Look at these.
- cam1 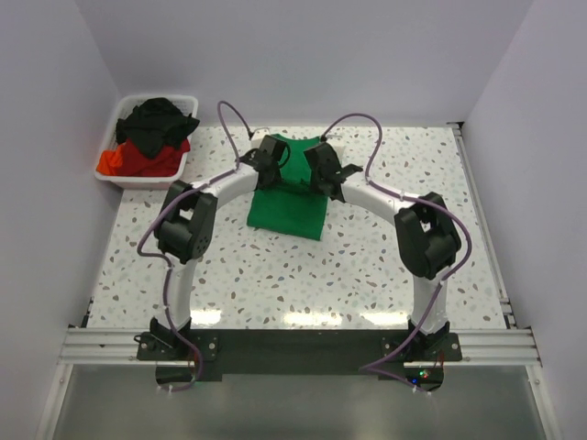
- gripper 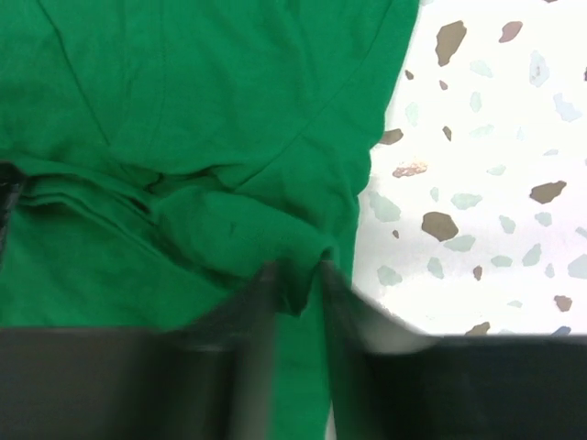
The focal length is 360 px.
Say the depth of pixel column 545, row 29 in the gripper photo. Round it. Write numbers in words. nineteen centimetres
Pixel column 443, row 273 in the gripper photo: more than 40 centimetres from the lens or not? no
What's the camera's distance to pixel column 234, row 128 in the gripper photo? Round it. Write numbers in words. nineteen centimetres
